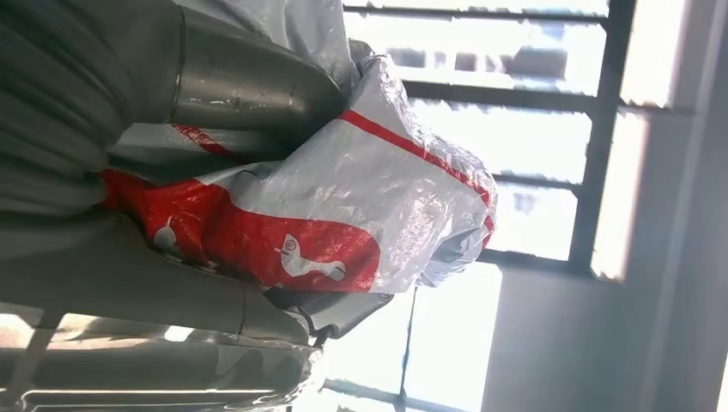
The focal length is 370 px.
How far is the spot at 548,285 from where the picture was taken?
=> 242.8 cm
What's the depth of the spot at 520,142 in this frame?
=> 239.8 cm
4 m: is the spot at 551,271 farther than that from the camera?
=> nope
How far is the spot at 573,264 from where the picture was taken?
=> 237.6 cm
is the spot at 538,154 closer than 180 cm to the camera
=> nope
